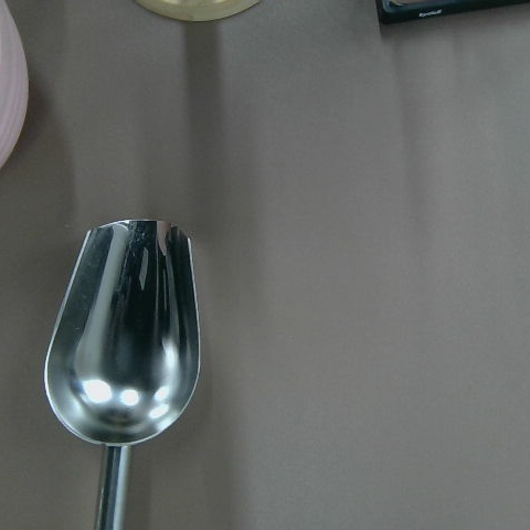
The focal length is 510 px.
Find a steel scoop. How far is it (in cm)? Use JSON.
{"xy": [123, 359], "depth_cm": 31.6}
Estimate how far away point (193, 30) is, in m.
0.356
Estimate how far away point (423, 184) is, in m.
0.352
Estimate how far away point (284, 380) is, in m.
0.351
